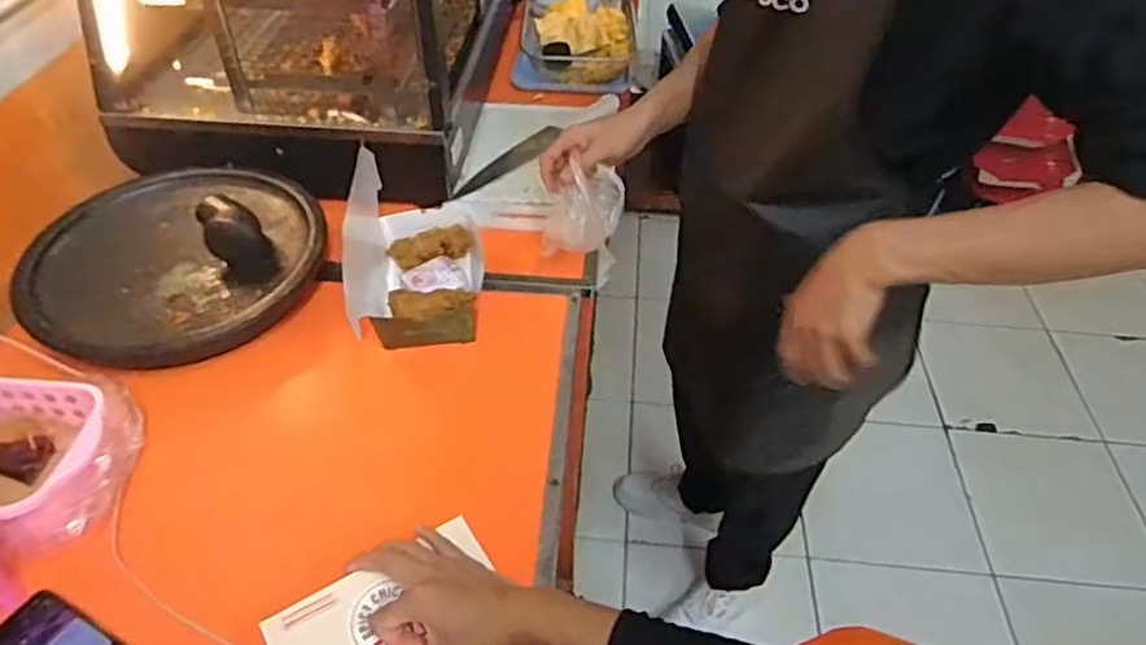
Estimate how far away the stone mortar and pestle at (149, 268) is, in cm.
90.4
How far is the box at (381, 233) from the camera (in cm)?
87.7
